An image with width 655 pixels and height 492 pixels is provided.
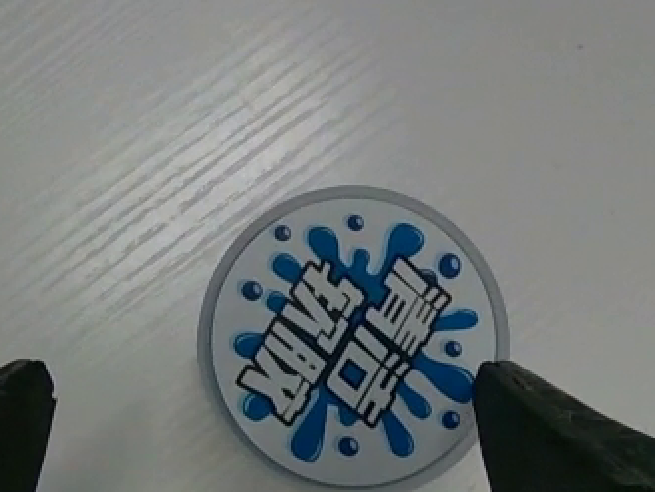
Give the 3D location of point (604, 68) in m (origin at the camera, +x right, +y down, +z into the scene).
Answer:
(0.084, -0.054, 0.244)

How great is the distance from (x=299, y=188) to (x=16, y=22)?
0.094 meters

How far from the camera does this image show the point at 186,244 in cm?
21.8

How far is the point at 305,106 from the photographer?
0.229m

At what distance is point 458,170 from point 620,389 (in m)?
0.080

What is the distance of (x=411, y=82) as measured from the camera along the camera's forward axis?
235 millimetres

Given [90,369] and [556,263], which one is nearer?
[90,369]

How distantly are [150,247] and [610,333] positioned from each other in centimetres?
13.6

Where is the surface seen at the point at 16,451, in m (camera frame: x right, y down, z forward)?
(-0.053, 0.035, 0.128)

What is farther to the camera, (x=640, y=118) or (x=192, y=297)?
(x=640, y=118)

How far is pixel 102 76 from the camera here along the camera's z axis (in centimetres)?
22.2

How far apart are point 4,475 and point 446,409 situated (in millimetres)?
126

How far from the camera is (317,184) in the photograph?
0.742 ft

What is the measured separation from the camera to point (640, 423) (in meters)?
0.228

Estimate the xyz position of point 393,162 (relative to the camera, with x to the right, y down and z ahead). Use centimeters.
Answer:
(1.9, -2.4, 23.0)

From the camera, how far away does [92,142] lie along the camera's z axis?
21.9 centimetres

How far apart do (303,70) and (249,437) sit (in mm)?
106

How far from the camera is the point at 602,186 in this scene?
238 mm

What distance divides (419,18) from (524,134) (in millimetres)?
47

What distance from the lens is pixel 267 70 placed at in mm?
229
